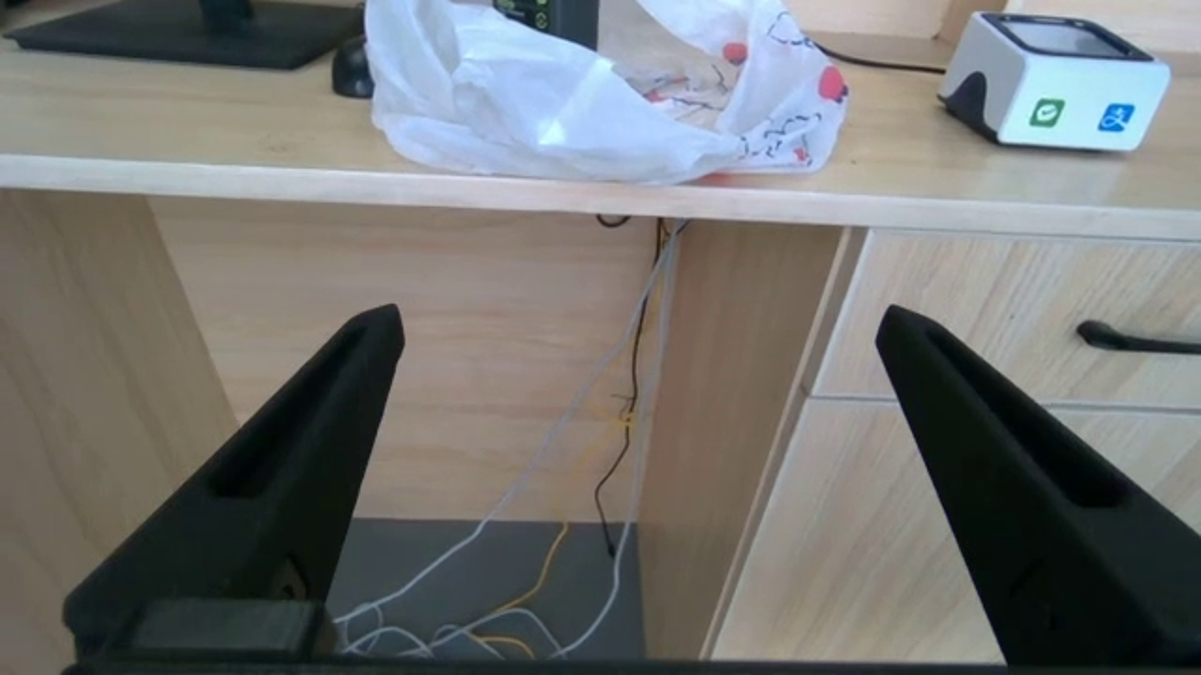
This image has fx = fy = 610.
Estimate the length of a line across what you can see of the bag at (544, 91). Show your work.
Actual size ~ 29.0 cm
Edges: (376, 91), (847, 91)
Size in pixels = 847 - 376 = 471 px
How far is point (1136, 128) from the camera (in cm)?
39.0
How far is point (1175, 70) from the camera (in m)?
0.60
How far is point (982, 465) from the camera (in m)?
0.10
